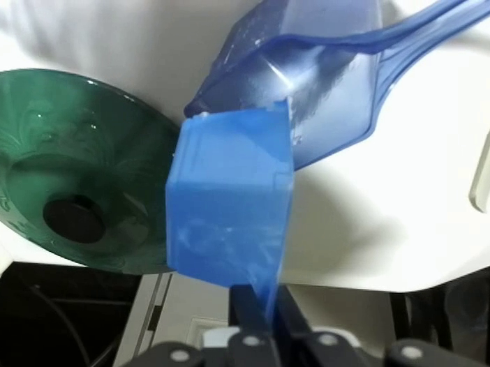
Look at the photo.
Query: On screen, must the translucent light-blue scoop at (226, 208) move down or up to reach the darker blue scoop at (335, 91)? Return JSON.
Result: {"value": "up"}
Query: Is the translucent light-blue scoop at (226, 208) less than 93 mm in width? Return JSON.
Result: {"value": true}
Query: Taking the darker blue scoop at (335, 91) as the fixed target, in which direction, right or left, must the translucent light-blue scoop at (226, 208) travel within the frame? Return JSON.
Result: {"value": "right"}
